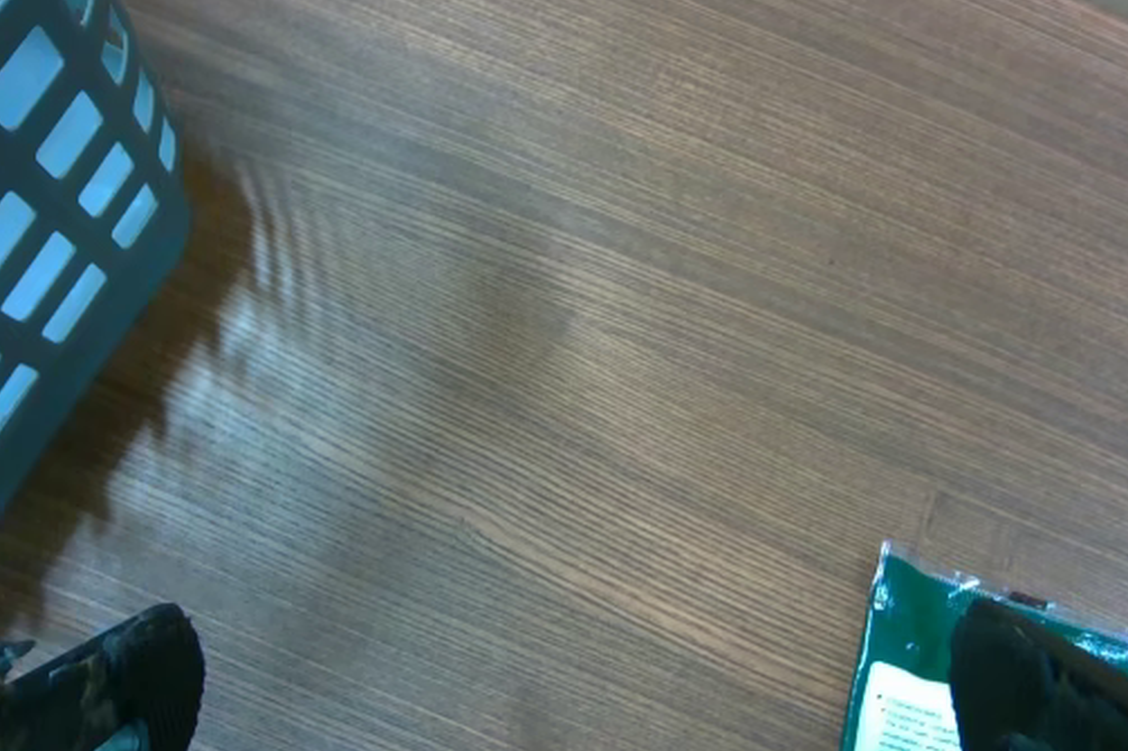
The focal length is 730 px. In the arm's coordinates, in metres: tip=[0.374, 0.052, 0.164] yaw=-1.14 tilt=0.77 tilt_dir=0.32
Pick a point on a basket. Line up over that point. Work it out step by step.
Basket: at (23, 198)
Spot straight below the gripper: (527, 626)
Gap right in the image: about -0.136 m
Gap up in the image: about 0.104 m
Image right, in the arm's axes = (cos(yaw), sin(yaw)) = (cos(-1.14), sin(-1.14)) = (0.418, -0.909)
Image up, in the arm's axes = (-sin(yaw), cos(yaw)) = (0.909, 0.418)
Move = gap right * image right + gap up * image up = -0.136 * (0.418, -0.909) + 0.104 * (0.909, 0.418) = (0.038, 0.167) m
Target = tip + move = (0.374, 0.052) + (0.038, 0.167) = (0.412, 0.219) m
Distance to move = sqrt(0.038^2 + 0.167^2) = 0.171 m
Already lined up (within 0.02 m)? 0.171 >= 0.02, so no
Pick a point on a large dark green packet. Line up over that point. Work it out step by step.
Large dark green packet: at (920, 599)
Spot straight below the gripper: (527, 626)
Gap right in the image: about 0.148 m
Gap up in the image: about 0.009 m
Image right, in the arm's axes = (cos(yaw), sin(yaw)) = (cos(-1.14), sin(-1.14)) = (0.418, -0.909)
Image up, in the arm's axes = (-sin(yaw), cos(yaw)) = (0.909, 0.418)
Move = gap right * image right + gap up * image up = 0.148 * (0.418, -0.909) + 0.009 * (0.909, 0.418) = (0.070, -0.131) m
Target = tip + move = (0.374, 0.052) + (0.070, -0.131) = (0.444, -0.079) m
Distance to move = sqrt(0.070^2 + (-0.131)^2) = 0.149 m
Already lined up (within 0.02 m)? 0.149 >= 0.02, so no
